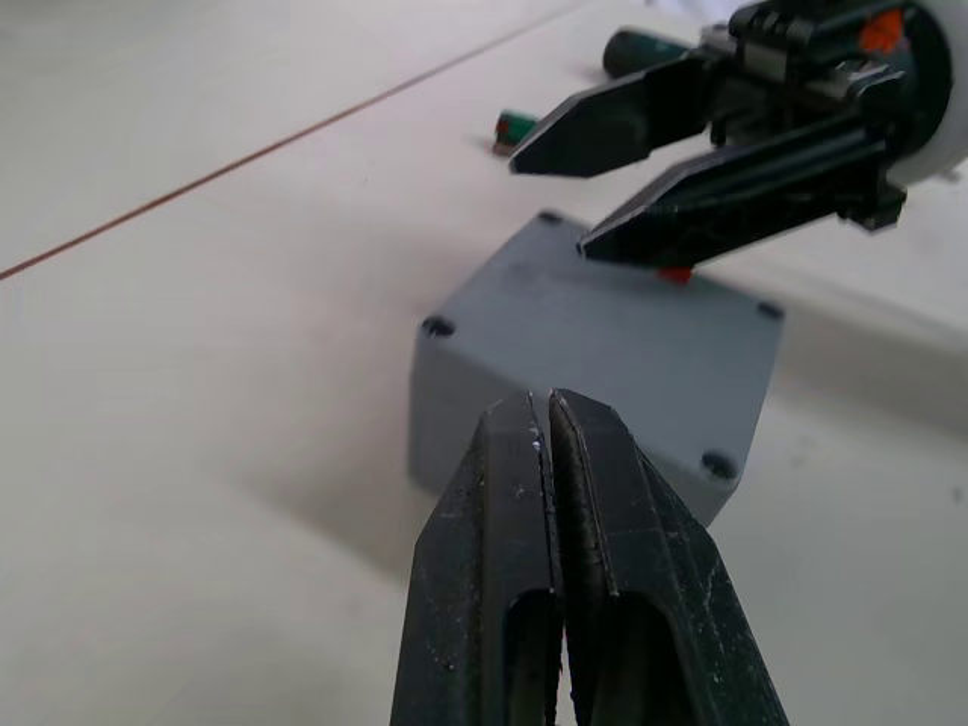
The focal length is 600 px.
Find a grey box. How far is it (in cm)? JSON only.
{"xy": [546, 318], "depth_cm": 14.5}
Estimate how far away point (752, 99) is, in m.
0.18
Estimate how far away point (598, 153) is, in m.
0.20
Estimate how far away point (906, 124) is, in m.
0.16
